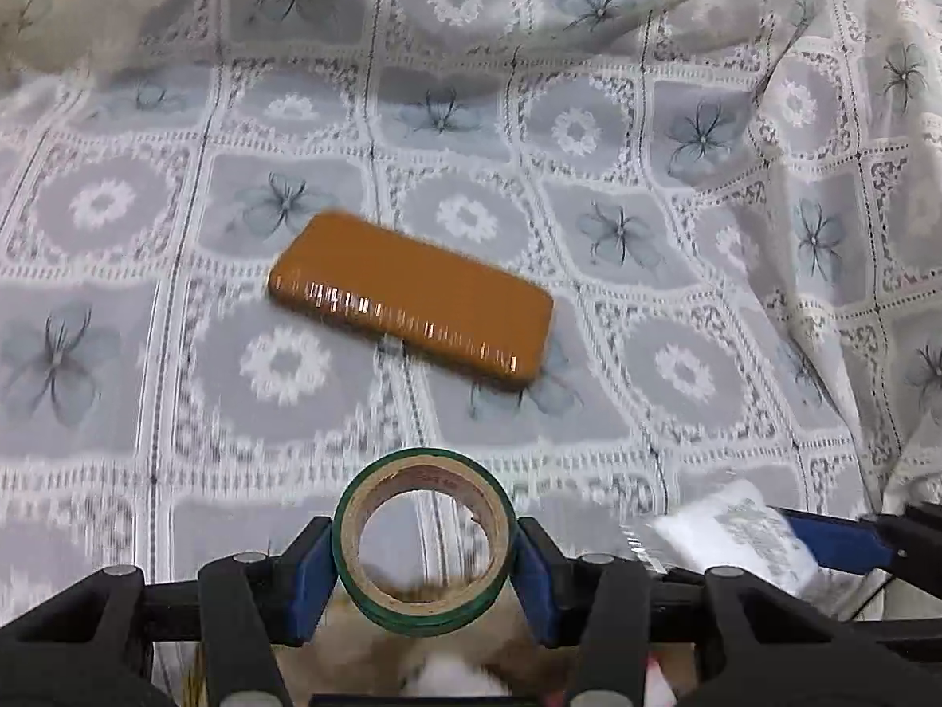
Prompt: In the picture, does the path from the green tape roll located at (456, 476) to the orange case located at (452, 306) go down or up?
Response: up

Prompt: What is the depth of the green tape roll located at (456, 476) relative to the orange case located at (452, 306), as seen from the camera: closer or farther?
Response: closer

